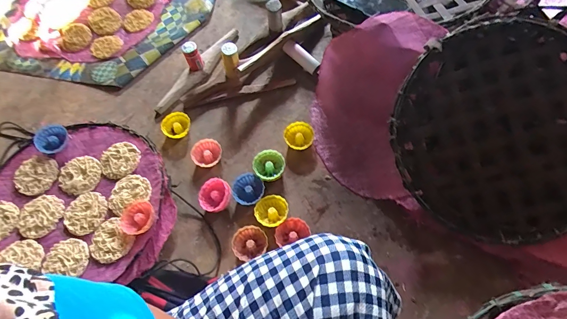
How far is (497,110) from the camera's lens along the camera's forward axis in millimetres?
548

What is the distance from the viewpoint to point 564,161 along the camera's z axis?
0.526m

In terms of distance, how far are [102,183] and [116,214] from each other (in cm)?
7.9

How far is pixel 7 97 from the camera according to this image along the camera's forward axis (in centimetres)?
79.7

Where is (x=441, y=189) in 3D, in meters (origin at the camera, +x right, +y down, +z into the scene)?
(0.265, 0.050, 0.558)

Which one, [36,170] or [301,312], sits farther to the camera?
[36,170]

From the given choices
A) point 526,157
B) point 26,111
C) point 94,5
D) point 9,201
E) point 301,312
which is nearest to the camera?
point 301,312

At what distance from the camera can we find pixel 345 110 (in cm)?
71.1

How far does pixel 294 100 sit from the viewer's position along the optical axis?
75.4cm

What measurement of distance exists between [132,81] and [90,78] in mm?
108

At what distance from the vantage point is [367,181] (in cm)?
65.4

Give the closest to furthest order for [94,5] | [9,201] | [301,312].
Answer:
[301,312] < [9,201] < [94,5]

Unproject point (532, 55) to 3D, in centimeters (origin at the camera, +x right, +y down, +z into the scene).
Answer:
(40.3, -16.8, 54.0)

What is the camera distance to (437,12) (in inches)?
24.37

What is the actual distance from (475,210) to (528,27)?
306mm

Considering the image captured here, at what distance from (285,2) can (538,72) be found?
24.64 inches

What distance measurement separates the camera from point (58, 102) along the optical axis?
2.566 ft

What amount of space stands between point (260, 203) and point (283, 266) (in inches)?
8.97

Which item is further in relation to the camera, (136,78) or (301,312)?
(136,78)

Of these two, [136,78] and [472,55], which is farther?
[136,78]

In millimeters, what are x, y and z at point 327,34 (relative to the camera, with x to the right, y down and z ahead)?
(111, -312, 831)

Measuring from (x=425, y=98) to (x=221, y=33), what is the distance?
0.566 m

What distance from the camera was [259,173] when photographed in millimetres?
658
